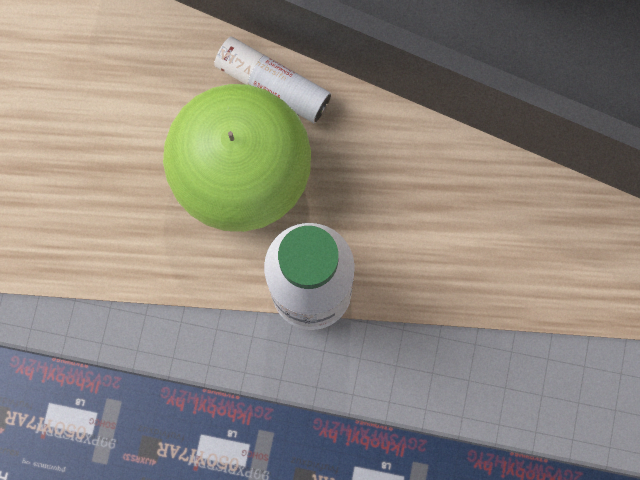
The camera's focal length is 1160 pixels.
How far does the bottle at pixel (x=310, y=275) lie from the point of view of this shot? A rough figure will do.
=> Roughly 57 centimetres.
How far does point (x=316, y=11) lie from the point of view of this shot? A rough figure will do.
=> Roughly 63 centimetres.
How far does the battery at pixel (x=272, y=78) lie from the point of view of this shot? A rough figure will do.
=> Roughly 68 centimetres.
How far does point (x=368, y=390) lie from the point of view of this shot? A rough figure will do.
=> Roughly 67 centimetres.
